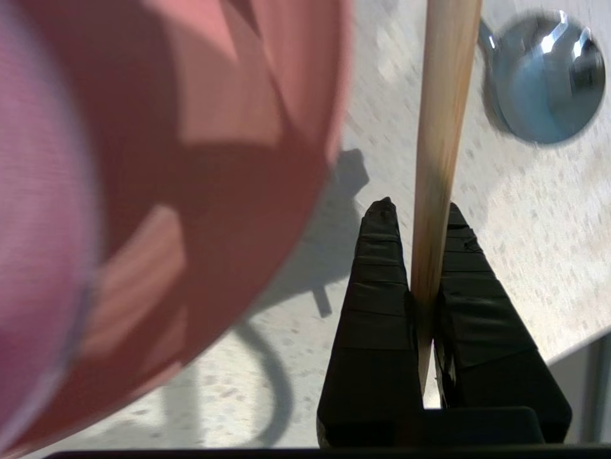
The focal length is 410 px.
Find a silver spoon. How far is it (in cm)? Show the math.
Location: (545, 58)
Edges: (489, 86), (603, 66)
Size in the image = sqrt((603 - 489)^2 + (86 - 66)^2) = 116 px
Physical size ≈ 5.1 cm
Distance = focal length * physical size / size in the image = 410 * 5.1 / 116 = 18.0 cm
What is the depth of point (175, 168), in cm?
13.4
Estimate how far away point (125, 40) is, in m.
0.121
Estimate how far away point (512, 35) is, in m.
0.167
